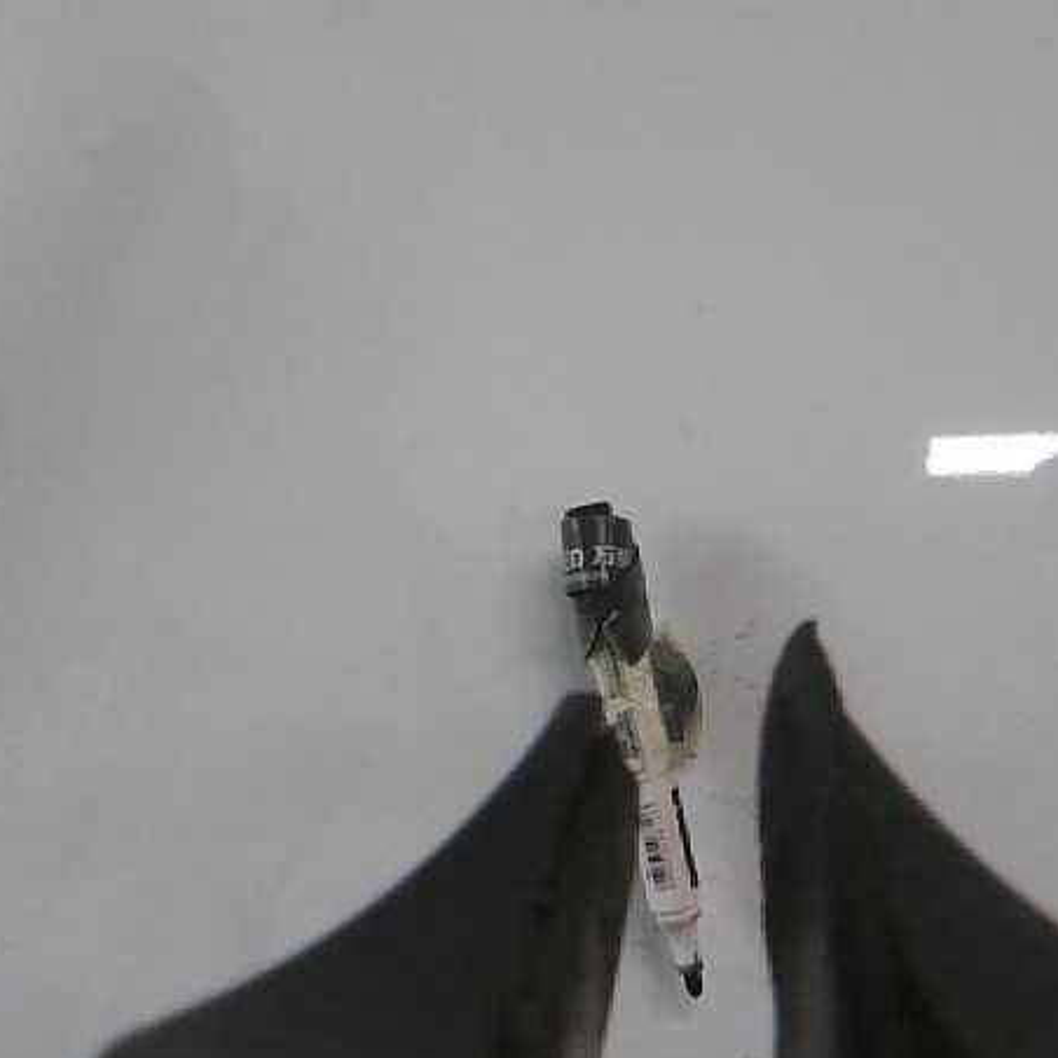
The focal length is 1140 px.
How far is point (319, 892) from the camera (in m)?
0.34
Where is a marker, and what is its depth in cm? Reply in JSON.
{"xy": [642, 672], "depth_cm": 31.3}
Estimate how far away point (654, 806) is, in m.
0.33
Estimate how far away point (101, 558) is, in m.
0.35
